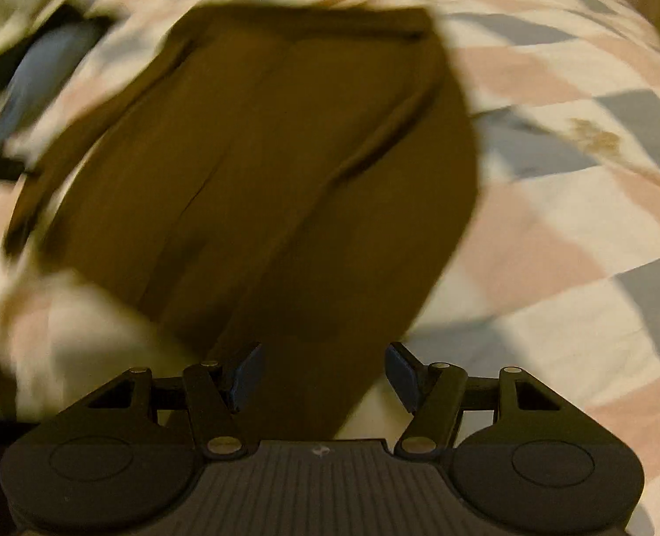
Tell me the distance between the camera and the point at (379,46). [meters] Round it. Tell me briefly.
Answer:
Roughly 0.32 metres.
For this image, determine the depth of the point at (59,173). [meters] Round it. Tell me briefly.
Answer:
Looks like 0.32 metres.
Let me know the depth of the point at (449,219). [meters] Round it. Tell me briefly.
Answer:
0.24 metres from the camera.
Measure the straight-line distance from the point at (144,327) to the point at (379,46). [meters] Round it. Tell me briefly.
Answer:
Looks like 0.38 metres.
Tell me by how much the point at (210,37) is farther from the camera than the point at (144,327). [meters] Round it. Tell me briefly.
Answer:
About 0.13 metres.
